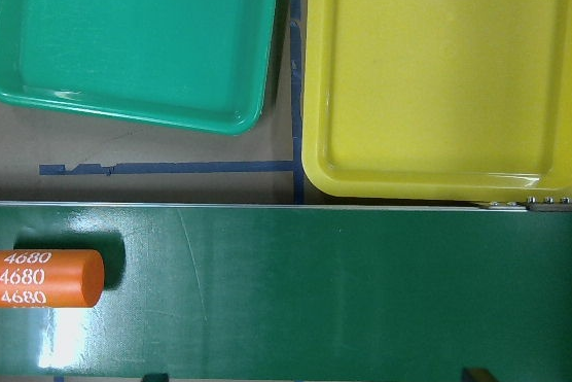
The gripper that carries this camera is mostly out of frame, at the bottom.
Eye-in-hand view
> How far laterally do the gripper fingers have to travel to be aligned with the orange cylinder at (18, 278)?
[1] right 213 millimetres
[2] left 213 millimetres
2
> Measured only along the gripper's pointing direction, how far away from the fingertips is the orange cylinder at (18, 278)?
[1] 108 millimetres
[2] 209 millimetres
2
